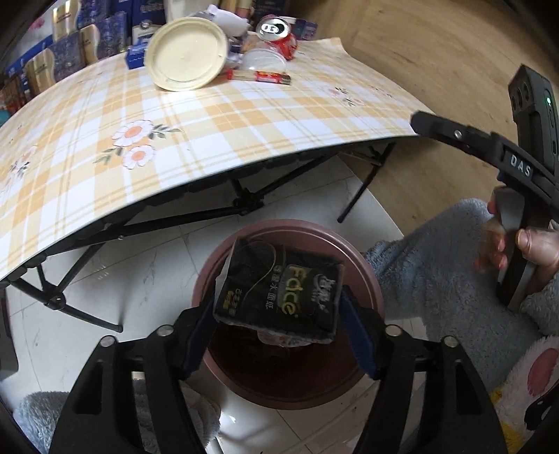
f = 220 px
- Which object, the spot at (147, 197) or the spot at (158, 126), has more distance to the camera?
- The spot at (158, 126) is further away.
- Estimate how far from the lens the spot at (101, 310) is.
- Depth: 44.0 centimeters.
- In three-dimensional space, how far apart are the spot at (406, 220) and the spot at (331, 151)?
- 78.2 centimeters or so.
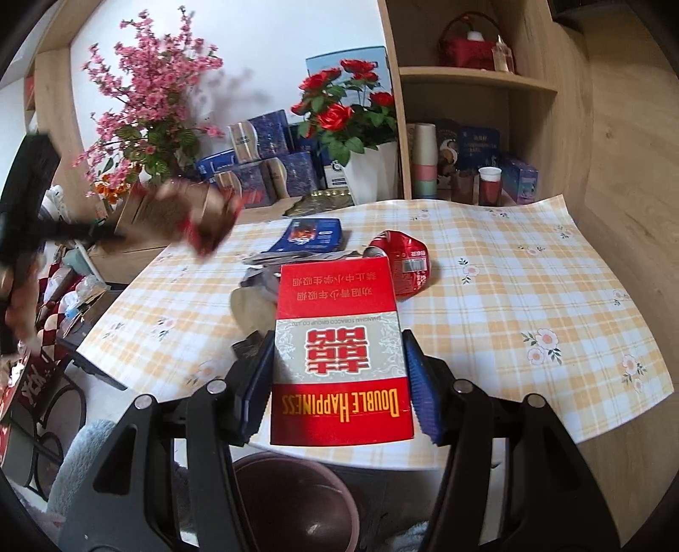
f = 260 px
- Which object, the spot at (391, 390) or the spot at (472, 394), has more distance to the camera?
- The spot at (391, 390) is further away.
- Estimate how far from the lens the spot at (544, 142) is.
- Depth: 48.3 centimeters.
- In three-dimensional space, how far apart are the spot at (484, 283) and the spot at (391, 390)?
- 35.5 centimeters or so.
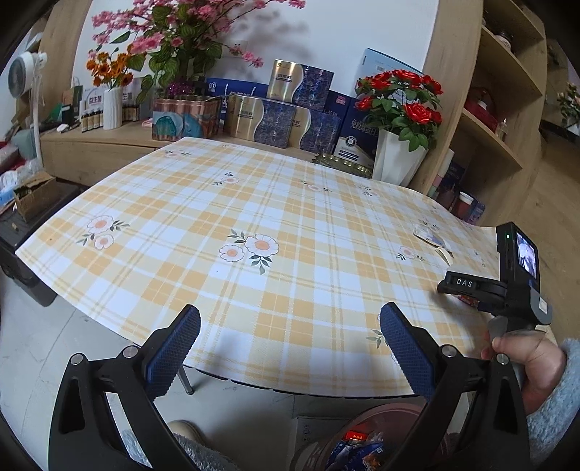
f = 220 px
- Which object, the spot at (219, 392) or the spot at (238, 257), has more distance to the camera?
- The spot at (219, 392) is further away.
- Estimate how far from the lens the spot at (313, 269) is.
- Depth: 24.7 centimeters.
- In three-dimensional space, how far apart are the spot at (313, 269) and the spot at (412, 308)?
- 13.2 centimeters or so.
